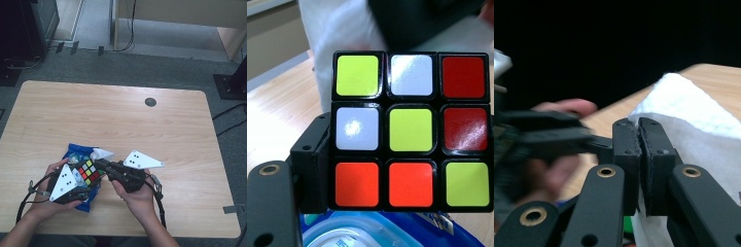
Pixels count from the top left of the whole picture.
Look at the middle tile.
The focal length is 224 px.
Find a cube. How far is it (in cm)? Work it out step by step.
Location: (411, 136)
Opposite edges: (330, 130), (490, 133)
Size in pixels = √((490 - 330)² + (133 - 130)²) = 160 px
Physical size ≈ 5.9 cm
Distance from the camera = focal length × physical size / size in pixels = 224 × 5.9 / 160 = 8.3 cm
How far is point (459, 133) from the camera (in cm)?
8.1
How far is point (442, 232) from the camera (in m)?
0.146
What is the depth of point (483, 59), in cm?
8.3
